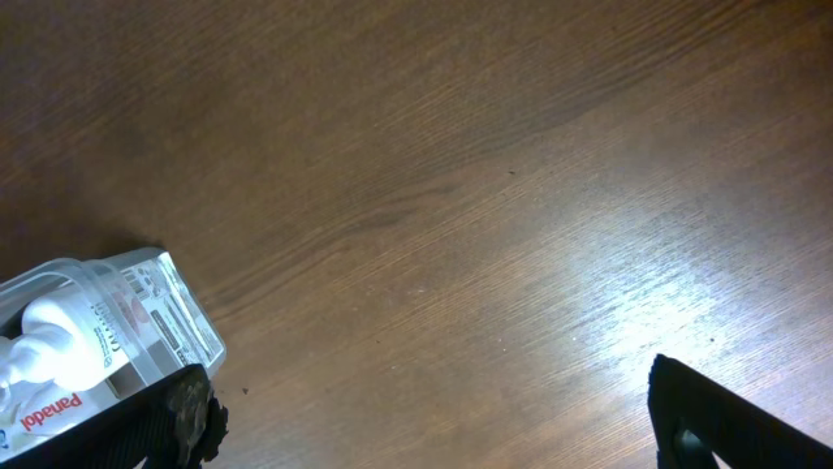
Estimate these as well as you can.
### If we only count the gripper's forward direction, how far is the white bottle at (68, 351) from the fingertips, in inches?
about 4.7 inches

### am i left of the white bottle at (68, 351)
nope

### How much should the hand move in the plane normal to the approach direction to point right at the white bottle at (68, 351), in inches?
7.9 inches to the left, then 3.6 inches down

